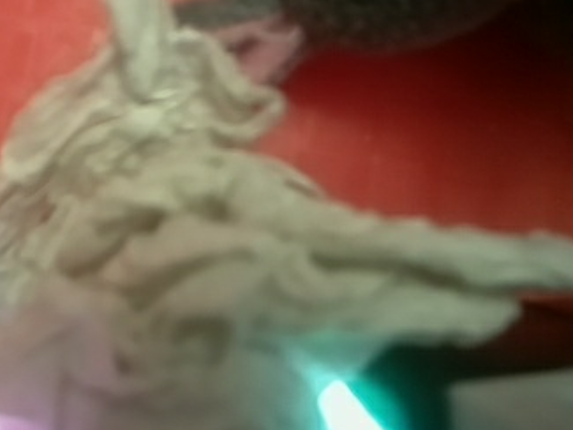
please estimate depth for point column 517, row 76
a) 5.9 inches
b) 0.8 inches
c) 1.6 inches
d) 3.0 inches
d
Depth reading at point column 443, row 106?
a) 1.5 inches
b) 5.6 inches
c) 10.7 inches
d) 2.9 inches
d
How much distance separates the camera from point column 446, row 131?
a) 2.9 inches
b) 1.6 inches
a
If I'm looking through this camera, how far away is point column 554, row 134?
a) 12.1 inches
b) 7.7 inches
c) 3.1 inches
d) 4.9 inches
c
